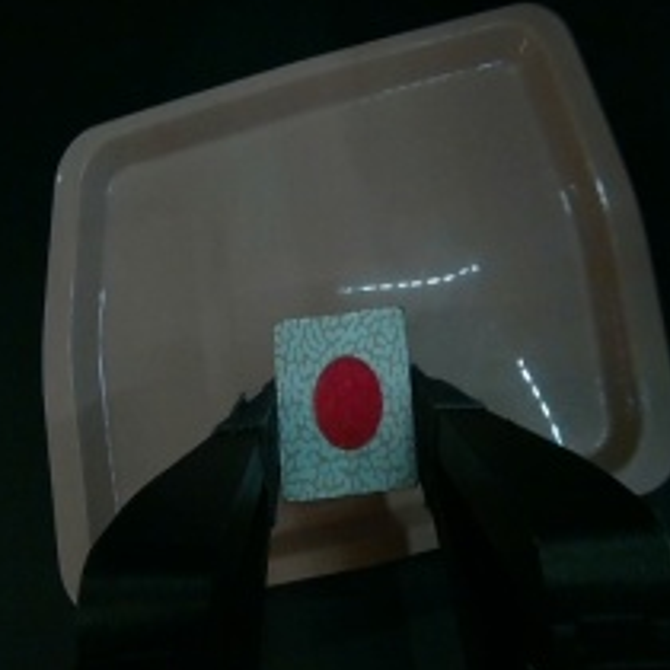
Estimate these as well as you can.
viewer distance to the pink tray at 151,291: 20.0 cm
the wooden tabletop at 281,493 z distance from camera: no wooden tabletop in view
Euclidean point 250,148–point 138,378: 8.6 cm
